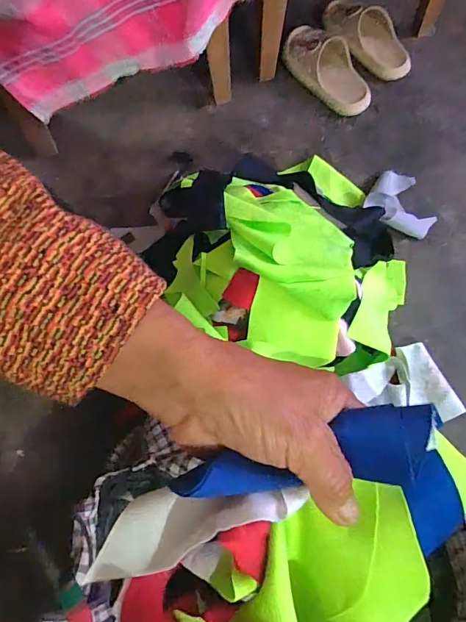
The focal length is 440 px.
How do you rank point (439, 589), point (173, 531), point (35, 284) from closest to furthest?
point (35, 284) < point (173, 531) < point (439, 589)

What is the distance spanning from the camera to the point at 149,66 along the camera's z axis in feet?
2.213

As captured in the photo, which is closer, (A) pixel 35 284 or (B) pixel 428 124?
(A) pixel 35 284

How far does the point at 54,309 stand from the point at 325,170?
0.687 meters

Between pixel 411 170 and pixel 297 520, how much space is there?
0.744 metres

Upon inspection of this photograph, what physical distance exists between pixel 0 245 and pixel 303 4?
1060 mm

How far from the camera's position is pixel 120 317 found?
0.662ft

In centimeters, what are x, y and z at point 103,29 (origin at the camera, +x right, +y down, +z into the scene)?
(-18.5, -40.0, 62.7)

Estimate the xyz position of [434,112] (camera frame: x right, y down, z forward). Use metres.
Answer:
(0.393, -0.388, 0.861)

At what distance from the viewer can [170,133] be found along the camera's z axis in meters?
0.859

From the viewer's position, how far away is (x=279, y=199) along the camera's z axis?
60.4 cm

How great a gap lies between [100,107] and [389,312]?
702mm

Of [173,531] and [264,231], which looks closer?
[173,531]

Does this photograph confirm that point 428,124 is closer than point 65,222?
No

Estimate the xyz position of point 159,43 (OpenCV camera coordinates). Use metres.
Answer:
(-0.107, -0.391, 0.643)

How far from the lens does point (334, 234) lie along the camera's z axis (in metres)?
0.589

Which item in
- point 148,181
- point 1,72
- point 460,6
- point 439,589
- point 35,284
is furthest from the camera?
point 460,6

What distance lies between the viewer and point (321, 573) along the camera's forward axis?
0.234m

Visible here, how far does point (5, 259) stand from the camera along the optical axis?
19.7 centimetres

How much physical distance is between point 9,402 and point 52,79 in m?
0.502

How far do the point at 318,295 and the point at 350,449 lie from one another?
33.8 cm

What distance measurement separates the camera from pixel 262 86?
2.873 feet

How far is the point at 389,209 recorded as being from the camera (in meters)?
0.748
